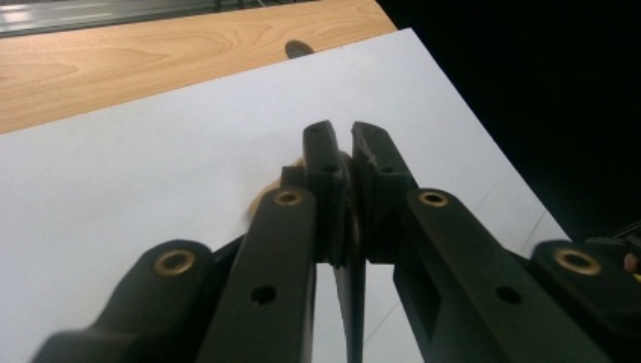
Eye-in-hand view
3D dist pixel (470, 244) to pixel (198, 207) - 0.25 m
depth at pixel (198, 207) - 0.28 m
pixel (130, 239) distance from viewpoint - 0.25 m
